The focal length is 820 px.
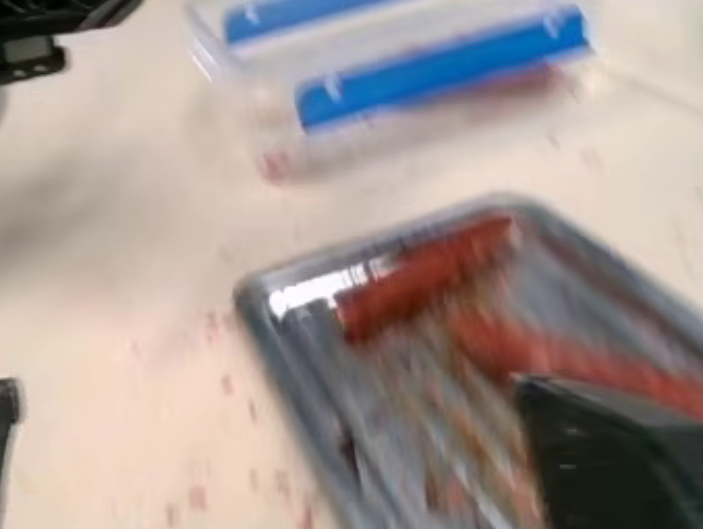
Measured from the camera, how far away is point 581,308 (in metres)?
0.329

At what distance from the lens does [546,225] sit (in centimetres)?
37.1

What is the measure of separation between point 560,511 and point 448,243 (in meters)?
0.261

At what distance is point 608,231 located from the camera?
1.255 feet

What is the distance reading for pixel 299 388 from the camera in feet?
0.982

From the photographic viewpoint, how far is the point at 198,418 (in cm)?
30.7

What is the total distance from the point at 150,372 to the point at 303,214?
0.127m

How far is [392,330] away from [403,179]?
136 mm

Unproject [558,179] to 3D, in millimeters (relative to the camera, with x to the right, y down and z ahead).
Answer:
(100, -41, 425)

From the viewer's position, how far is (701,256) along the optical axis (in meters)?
0.359

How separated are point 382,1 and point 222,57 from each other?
0.358ft

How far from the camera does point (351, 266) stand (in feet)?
1.148

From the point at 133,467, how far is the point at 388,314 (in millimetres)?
114

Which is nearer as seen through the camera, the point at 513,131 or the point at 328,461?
the point at 328,461

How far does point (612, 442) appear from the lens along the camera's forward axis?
0.268 ft

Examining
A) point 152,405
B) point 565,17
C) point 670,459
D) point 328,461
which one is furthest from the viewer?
point 565,17

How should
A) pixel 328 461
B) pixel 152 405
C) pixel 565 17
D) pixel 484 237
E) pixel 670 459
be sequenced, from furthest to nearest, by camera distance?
pixel 565 17, pixel 484 237, pixel 152 405, pixel 328 461, pixel 670 459

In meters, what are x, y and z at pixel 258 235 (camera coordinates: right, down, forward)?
(-0.046, -0.014, 0.403)

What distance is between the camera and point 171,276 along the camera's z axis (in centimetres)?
38.0

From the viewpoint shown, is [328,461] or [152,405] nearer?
[328,461]

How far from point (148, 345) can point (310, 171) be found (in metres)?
0.154

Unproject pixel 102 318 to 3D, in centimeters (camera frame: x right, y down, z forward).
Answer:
(-11.2, 2.4, 35.8)

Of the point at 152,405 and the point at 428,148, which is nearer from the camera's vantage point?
the point at 152,405
